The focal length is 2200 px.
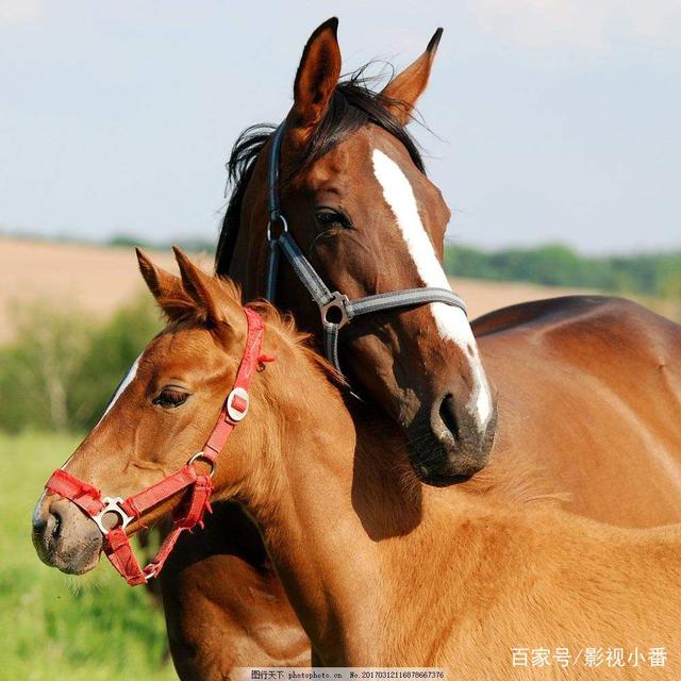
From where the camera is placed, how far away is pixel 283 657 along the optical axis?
7.55 m

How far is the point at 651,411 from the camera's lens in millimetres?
10016

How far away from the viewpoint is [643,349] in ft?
34.6

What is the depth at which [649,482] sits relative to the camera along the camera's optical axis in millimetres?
9070

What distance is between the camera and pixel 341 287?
6.69 metres

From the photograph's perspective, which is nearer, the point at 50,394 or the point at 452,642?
the point at 452,642

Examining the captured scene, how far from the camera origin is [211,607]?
25.2 feet

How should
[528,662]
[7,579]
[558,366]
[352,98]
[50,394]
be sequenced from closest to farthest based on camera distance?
[528,662]
[352,98]
[558,366]
[7,579]
[50,394]

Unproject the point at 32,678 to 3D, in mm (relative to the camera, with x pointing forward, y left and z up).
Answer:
(12234, 1716, -1882)

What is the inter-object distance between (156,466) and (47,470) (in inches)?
1168

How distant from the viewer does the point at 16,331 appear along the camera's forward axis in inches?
2163

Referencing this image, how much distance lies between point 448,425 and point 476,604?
1.78 feet

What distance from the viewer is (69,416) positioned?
5616 cm

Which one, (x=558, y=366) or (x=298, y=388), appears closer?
(x=298, y=388)

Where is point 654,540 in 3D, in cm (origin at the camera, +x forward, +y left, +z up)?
(634, -91, -58)

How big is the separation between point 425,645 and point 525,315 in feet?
19.2

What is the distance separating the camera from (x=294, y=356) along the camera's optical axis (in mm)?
6605

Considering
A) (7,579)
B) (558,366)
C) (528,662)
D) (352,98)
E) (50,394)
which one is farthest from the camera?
(50,394)

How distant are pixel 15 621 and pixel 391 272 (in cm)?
886

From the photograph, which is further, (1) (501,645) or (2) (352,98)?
(2) (352,98)

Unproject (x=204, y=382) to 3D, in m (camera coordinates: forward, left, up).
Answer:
(6.24, 0.39, -0.12)

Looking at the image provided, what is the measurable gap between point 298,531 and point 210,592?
128 cm

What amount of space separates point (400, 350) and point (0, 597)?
10650 millimetres
